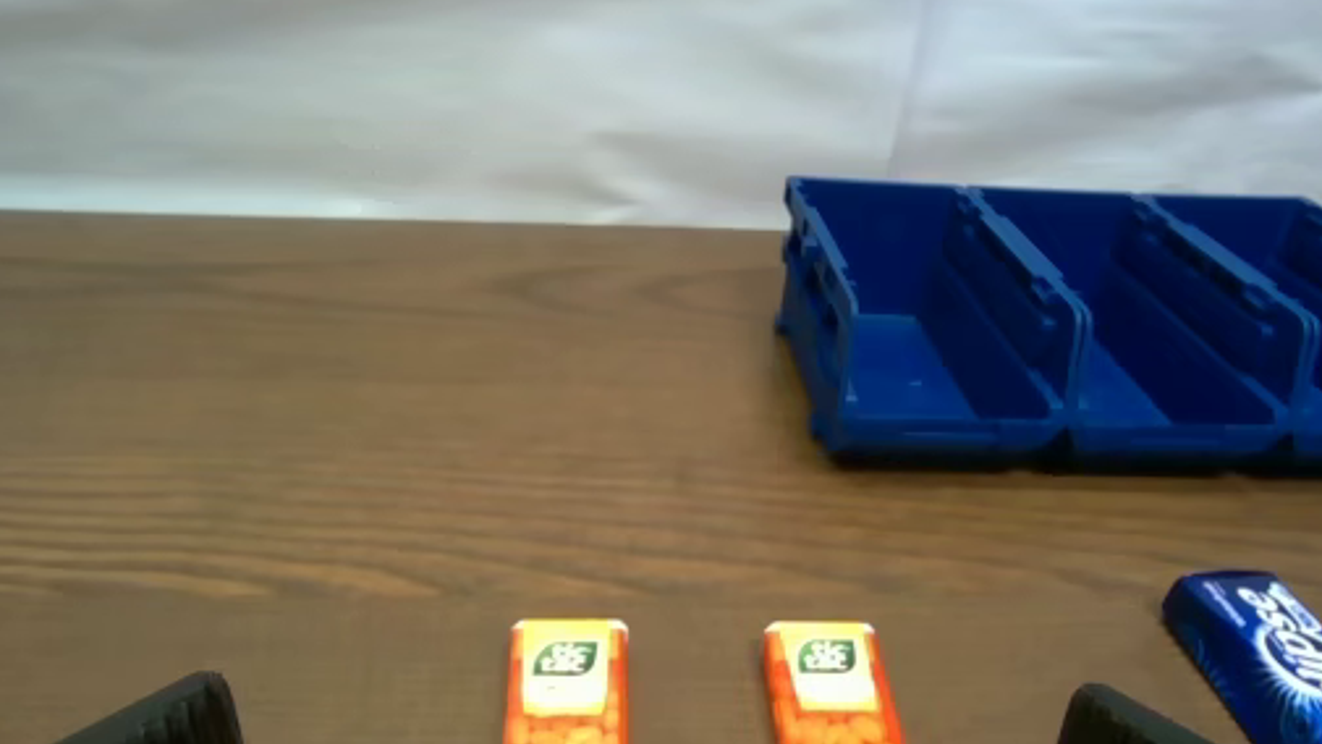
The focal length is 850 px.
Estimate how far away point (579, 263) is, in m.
0.545
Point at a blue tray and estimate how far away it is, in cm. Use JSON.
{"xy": [1019, 323], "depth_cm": 38.8}
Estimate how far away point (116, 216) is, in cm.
57.2
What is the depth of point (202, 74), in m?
0.530
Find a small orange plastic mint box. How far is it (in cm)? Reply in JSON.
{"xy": [564, 716], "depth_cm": 25.6}
